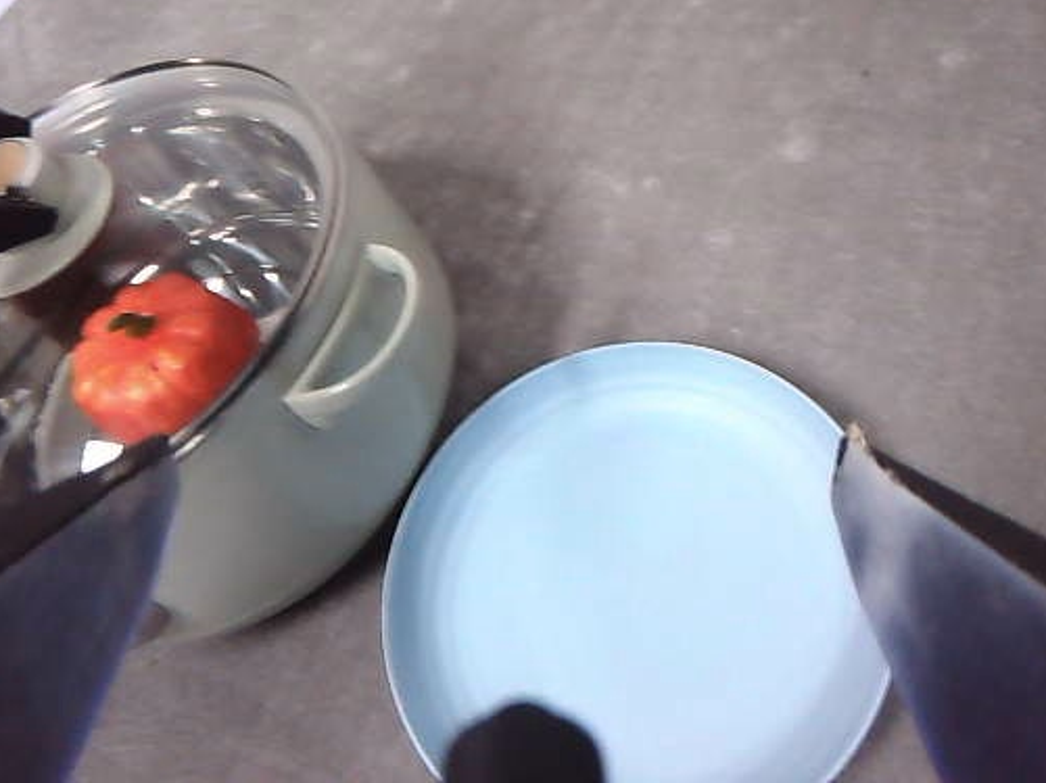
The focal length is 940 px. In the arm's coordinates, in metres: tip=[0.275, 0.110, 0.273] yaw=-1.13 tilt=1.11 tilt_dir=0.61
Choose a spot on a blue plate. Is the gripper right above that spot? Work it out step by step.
Blue plate: at (639, 564)
Where the gripper would land: below the image
Gap right in the image ≈ -0.023 m
Gap up in the image ≈ 0.095 m
Image right, in the arm's axes = (cos(yaw), sin(yaw)) = (cos(-1.13), sin(-1.13)) = (0.427, -0.904)
Image up, in the arm's axes = (-sin(yaw), cos(yaw)) = (0.904, 0.427)
Move = gap right × image right + gap up × image up = -0.023 × (0.427, -0.904) + 0.095 × (0.904, 0.427) = (0.076, 0.061) m
Goal = tip + move = (0.275, 0.110) + (0.076, 0.061) = (0.351, 0.171) m
Length of the move = √(0.076² + 0.061²) = 0.097 m
Lined up (within 0.02 m)? 0.097 ≥ 0.02, so no
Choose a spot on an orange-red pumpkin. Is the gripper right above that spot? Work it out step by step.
Orange-red pumpkin: at (161, 356)
Where the gripper would land: below the image
Gap right in the image ≈ -0.202 m
Gap up in the image ≈ 0.166 m
Image right, in the arm's axes = (cos(yaw), sin(yaw)) = (cos(-1.13), sin(-1.13)) = (0.427, -0.904)
Image up, in the arm's axes = (-sin(yaw), cos(yaw)) = (0.904, 0.427)
Move = gap right × image right + gap up × image up = -0.202 × (0.427, -0.904) + 0.166 × (0.904, 0.427) = (0.064, 0.253) m
Goal = tip + move = (0.275, 0.110) + (0.064, 0.253) = (0.339, 0.363) m
Length of the move = √(0.064² + 0.253²) = 0.261 m
Lined up (within 0.02 m)? 0.261 ≥ 0.02, so no
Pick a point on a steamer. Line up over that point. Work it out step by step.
Steamer: at (316, 458)
Where the gripper would land: below the image
Gap right in the image ≈ -0.130 m
Gap up in the image ≈ 0.116 m
Image right, in the arm's axes = (cos(yaw), sin(yaw)) = (cos(-1.13), sin(-1.13)) = (0.427, -0.904)
Image up, in the arm's axes = (-sin(yaw), cos(yaw)) = (0.904, 0.427)
Move = gap right × image right + gap up × image up = -0.130 × (0.427, -0.904) + 0.116 × (0.904, 0.427) = (0.049, 0.167) m
Goal = tip + move = (0.275, 0.110) + (0.049, 0.167) = (0.324, 0.277) m
Length of the move = √(0.049² + 0.167²) = 0.174 m
Lined up before the move (within 0.02 m)? 0.174 ≥ 0.02, so no
